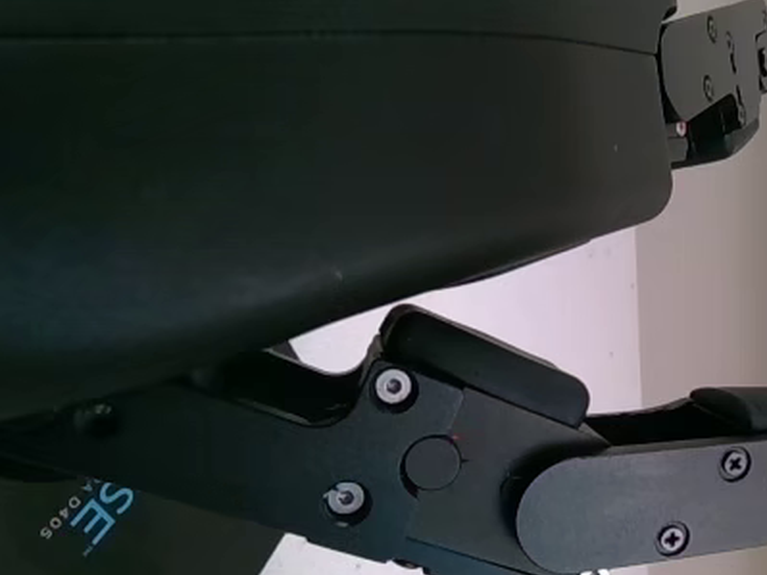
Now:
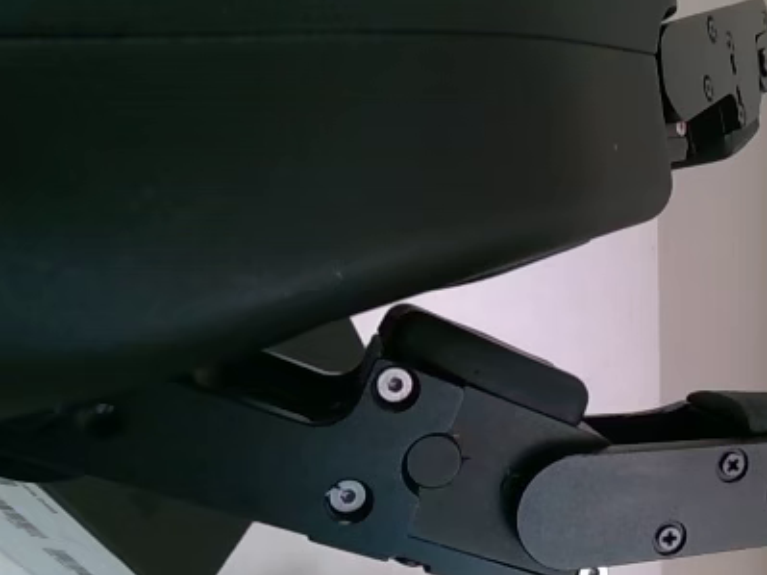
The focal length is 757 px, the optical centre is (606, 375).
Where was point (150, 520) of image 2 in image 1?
out of view
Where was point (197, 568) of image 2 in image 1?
out of view
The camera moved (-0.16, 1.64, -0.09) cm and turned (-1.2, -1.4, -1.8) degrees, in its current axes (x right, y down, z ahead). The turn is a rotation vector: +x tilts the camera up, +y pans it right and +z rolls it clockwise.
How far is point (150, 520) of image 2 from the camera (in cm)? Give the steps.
In image 1: out of view, so can't triangulate
Estimated depth ~ 15.0 cm
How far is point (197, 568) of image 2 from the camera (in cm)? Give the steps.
In image 1: out of view, so can't triangulate
Estimated depth ~ 16.0 cm
